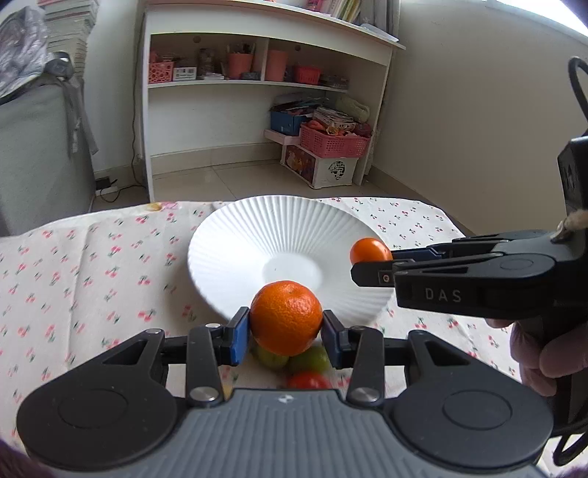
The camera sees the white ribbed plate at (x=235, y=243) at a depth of 29.8 centimeters.
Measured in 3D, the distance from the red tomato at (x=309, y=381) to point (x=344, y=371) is 5.1 centimeters.
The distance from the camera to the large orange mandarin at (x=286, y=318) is 12.6 centimeters.
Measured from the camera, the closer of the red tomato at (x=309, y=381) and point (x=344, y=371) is the red tomato at (x=309, y=381).
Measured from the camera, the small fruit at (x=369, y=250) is 19.9 centimeters away.
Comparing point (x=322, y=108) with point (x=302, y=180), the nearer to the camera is point (x=322, y=108).
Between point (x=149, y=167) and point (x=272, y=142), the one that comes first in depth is point (x=149, y=167).
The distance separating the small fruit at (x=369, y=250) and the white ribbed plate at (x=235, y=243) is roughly 15.4 centimeters.
